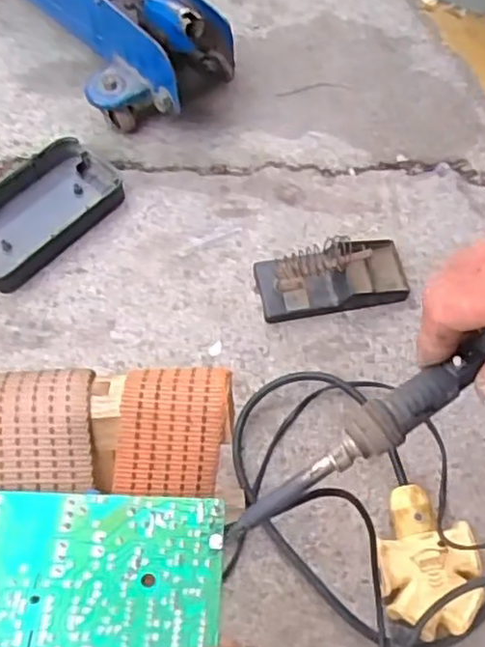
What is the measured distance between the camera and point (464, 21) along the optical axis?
0.851 meters

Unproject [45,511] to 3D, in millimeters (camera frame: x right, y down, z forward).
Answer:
(-80, 77, 283)

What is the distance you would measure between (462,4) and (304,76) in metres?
0.253

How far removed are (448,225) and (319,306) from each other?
182 millimetres

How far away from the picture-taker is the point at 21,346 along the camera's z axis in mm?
648

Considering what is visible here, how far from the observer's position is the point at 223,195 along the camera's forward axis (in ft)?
2.364

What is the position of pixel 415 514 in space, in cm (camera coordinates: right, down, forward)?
(14.1, 15.6, 54.0)

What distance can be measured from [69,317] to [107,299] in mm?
39

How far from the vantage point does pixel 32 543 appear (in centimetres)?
27.6

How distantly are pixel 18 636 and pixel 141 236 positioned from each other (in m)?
0.488

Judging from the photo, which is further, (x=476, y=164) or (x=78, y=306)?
(x=476, y=164)

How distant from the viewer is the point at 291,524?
0.572 metres

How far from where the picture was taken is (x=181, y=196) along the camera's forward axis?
28.29 inches

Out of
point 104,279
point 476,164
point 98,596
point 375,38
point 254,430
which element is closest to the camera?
point 98,596

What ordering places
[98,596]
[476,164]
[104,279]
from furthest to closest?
[476,164] > [104,279] > [98,596]

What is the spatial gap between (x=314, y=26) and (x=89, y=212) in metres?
0.381

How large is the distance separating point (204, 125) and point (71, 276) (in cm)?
22.9

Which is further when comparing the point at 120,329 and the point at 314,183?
the point at 314,183

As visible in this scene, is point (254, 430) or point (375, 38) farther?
point (375, 38)

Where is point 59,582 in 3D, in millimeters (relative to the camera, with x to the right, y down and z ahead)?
(-70, 100, 266)

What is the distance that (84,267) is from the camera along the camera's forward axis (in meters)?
0.683

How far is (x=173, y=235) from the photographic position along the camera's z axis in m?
0.698

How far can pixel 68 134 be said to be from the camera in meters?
0.754
